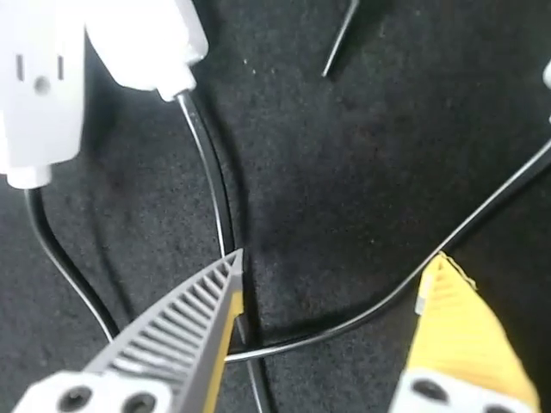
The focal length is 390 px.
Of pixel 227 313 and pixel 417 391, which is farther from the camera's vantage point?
pixel 227 313

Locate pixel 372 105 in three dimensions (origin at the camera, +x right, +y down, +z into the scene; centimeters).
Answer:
(3.2, -2.9, 11.9)

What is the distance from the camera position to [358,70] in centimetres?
11.9

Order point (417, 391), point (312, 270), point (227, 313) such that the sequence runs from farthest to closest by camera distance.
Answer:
point (312, 270) → point (227, 313) → point (417, 391)

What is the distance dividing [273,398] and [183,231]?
68mm

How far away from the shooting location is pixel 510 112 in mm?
111

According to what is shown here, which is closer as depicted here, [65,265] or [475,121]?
[475,121]

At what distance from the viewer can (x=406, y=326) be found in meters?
0.127

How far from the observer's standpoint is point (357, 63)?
11.9 cm

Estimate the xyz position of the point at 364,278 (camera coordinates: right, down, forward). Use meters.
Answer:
(0.032, 0.025, 0.128)

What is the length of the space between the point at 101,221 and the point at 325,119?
9.1 centimetres

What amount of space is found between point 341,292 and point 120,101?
3.96 inches

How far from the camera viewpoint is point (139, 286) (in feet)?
0.484

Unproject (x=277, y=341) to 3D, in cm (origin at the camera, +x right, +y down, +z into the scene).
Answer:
(0.4, 4.9, 13.8)

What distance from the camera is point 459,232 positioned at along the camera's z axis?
0.390 feet

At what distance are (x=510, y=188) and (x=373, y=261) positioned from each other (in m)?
0.045

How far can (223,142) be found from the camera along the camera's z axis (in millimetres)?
132

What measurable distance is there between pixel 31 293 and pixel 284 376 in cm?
10.7

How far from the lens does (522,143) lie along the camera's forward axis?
112 millimetres

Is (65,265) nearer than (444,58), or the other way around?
(444,58)

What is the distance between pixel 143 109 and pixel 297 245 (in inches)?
2.80

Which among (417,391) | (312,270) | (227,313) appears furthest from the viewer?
(312,270)

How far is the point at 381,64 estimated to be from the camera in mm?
117
